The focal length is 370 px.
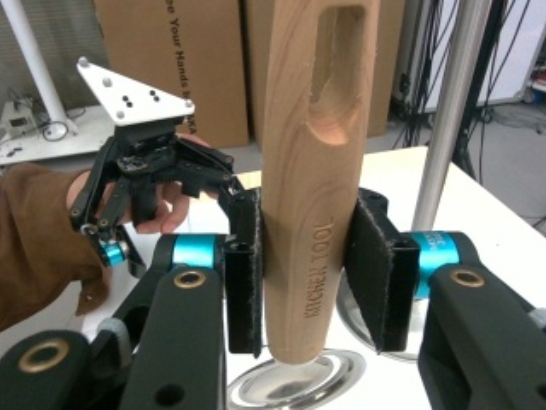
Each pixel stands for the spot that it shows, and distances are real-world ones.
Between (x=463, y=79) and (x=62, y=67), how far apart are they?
8.873 feet

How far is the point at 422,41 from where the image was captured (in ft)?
6.52

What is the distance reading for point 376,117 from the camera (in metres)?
2.07

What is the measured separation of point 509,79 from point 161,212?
2.57 m

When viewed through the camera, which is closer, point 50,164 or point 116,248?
point 116,248

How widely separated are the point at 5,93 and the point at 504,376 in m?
2.79

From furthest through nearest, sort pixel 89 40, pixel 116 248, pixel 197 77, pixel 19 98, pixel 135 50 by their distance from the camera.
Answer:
pixel 89 40
pixel 19 98
pixel 197 77
pixel 135 50
pixel 116 248

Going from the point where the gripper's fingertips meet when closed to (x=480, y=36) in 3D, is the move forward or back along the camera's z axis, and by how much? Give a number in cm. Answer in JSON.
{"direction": "forward", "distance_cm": 11.9}

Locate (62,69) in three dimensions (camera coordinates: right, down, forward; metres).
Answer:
(-1.370, -0.883, 2.367)

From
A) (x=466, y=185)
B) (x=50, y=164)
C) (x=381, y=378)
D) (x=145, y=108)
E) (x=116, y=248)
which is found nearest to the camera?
(x=116, y=248)

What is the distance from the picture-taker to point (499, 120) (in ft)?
7.39

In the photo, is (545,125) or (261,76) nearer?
(261,76)

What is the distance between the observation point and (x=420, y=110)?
52.66 inches

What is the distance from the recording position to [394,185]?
0.59 metres

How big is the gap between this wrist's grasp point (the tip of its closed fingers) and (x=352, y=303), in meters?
0.32

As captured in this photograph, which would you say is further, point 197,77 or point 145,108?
point 197,77

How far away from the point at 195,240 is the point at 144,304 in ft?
0.06

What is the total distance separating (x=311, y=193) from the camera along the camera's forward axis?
0.275 feet

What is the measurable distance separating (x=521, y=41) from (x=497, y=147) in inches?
26.85

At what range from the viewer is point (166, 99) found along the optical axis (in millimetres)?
292

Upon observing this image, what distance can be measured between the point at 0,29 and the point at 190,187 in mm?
2409

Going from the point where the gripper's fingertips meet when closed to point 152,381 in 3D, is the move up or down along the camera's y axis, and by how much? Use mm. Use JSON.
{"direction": "down", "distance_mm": 16}

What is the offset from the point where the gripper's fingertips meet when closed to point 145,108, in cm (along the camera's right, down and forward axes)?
(-10.6, -8.1, 17.4)

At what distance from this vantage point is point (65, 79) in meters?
2.43

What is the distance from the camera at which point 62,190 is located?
0.36 metres

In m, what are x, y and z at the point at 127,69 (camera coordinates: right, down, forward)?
(-0.669, -0.622, 1.680)

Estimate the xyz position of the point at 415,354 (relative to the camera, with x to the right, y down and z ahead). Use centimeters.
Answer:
(13.3, 14.0, 34.9)
